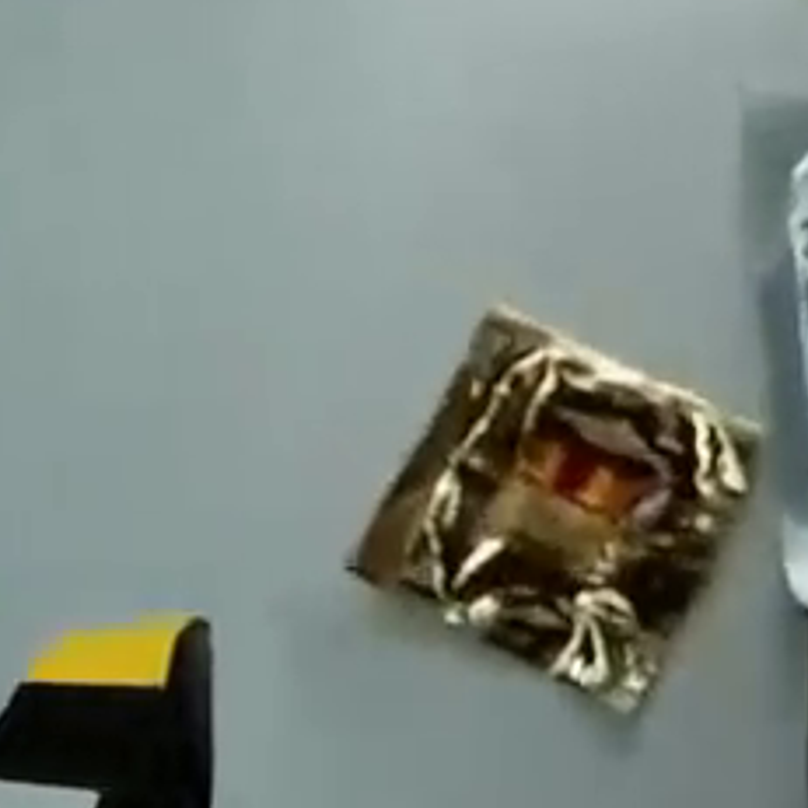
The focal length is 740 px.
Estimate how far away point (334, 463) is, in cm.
15.2
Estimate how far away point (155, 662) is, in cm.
8.7
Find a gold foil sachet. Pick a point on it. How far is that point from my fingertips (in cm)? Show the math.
Where the fingertips would meet: pixel (468, 593), depth ≈ 12.4 cm
Gold foil sachet: pixel (557, 508), depth ≈ 14.2 cm
Ahead = object depth - fingertip depth = 14.2 - 12.4 = 1.8 cm
Right of the fingertips ≈ 1.7 cm
Down from the fingertips ≈ -1.1 cm
Total distance = √(ahead² + right² + down²) = √(1.8² + 1.7² + (-1.1)²) = 2.7 cm
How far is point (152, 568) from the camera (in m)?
0.148
